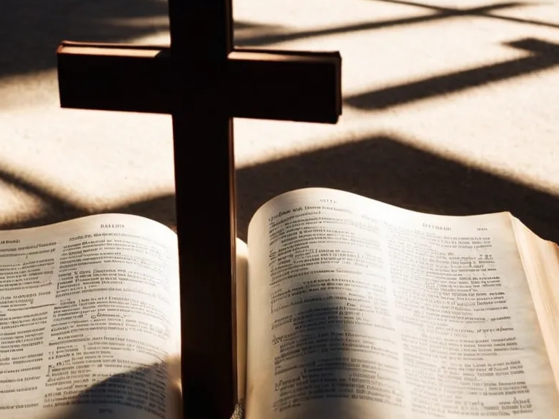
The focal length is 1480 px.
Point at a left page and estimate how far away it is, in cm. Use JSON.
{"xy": [47, 334], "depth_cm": 68.7}
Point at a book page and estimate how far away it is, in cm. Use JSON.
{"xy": [393, 326], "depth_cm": 68.1}
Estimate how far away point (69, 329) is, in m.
0.69
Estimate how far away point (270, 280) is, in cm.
71.6
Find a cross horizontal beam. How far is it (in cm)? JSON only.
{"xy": [237, 84], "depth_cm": 61.9}
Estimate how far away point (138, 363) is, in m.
0.67
